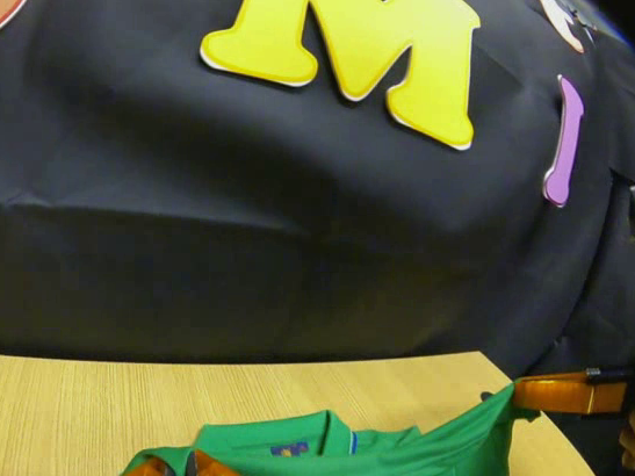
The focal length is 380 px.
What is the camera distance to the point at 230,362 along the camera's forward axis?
1.344ft

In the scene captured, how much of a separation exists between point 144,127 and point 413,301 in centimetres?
41.6

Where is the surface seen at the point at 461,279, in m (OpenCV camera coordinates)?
(0.220, 0.057, 0.527)

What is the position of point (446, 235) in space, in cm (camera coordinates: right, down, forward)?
(17.6, -1.1, 48.3)

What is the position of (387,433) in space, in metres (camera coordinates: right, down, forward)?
(0.094, 0.230, 0.354)

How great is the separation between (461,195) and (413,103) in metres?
0.149

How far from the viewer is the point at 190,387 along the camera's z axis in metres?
0.330

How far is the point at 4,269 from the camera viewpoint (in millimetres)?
243

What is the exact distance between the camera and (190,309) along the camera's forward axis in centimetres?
35.6

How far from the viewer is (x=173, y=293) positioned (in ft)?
1.118

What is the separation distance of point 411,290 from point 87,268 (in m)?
0.401

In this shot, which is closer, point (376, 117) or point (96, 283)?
point (96, 283)

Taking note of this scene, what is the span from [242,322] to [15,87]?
1.158 ft

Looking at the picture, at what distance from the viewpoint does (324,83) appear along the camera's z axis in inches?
13.49

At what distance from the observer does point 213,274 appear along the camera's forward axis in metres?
0.354

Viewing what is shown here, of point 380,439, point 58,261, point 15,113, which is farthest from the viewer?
point 380,439

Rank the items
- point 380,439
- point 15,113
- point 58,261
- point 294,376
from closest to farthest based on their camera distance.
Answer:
point 15,113
point 58,261
point 380,439
point 294,376

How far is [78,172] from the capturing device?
0.259 meters

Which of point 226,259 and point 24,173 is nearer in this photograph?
point 24,173

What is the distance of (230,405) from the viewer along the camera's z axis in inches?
12.82

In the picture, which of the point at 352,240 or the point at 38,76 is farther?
the point at 352,240

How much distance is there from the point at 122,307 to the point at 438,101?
438 mm

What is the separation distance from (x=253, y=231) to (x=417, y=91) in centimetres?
26.3
